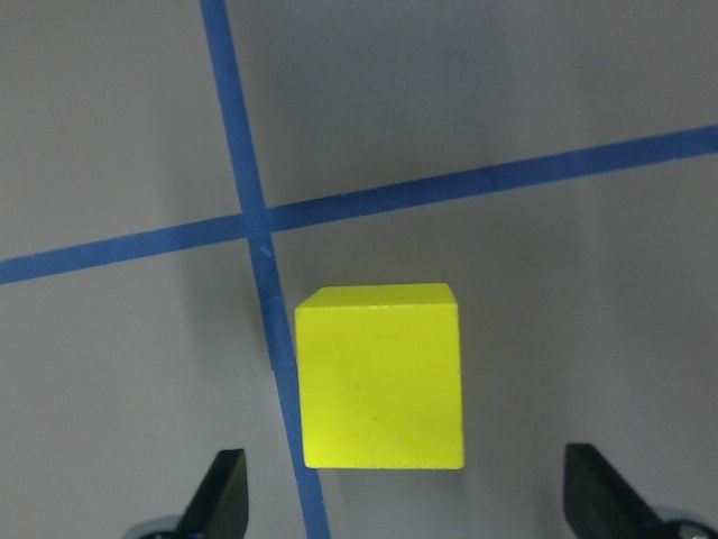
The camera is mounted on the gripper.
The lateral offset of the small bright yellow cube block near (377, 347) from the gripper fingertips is 0.008 meters left.
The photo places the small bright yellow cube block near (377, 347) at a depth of 0.157 meters.
